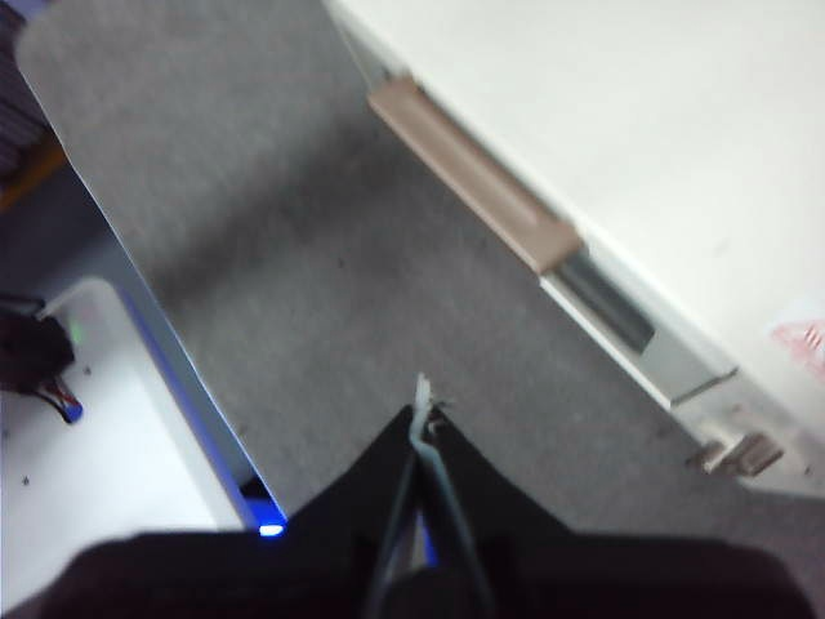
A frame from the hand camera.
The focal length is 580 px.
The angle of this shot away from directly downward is 20°.
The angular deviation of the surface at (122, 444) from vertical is 89°.
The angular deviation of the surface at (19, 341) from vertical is 5°.
